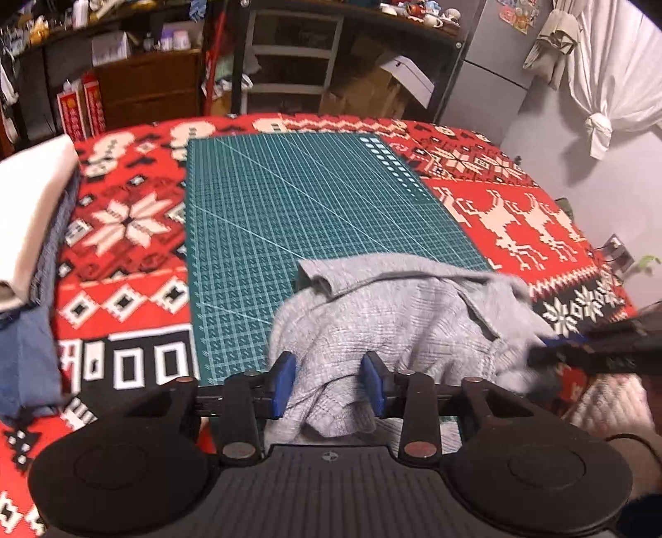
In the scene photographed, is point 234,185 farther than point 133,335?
Yes

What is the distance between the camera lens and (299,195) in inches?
12.76

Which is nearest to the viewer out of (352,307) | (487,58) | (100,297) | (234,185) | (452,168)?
(352,307)

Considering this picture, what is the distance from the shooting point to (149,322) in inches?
7.99

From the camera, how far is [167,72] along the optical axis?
3.037 ft

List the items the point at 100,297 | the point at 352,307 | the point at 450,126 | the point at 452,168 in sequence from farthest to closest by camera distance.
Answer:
the point at 450,126, the point at 452,168, the point at 100,297, the point at 352,307

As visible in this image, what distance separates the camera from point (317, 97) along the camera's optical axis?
4.675 feet

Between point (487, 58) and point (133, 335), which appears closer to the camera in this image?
point (133, 335)

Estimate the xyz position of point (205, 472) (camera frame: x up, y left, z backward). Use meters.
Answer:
(-0.036, 0.025, -0.050)

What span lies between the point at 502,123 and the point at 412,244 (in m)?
1.66

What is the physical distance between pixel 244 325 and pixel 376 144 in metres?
0.37

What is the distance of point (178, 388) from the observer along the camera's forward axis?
0.276 feet

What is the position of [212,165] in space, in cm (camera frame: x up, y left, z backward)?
(14.9, 14.3, -33.3)

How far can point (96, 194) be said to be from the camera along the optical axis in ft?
0.90

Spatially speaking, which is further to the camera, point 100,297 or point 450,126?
point 450,126

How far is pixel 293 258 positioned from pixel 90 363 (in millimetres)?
191

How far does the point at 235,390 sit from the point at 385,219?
27.5 centimetres

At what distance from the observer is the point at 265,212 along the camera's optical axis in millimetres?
297

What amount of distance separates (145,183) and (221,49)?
3.536 ft

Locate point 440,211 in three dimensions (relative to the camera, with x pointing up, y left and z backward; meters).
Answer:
(0.095, -0.135, -0.358)

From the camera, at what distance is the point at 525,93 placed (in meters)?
1.20

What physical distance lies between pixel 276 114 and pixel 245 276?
36.8 cm

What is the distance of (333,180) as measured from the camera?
354mm
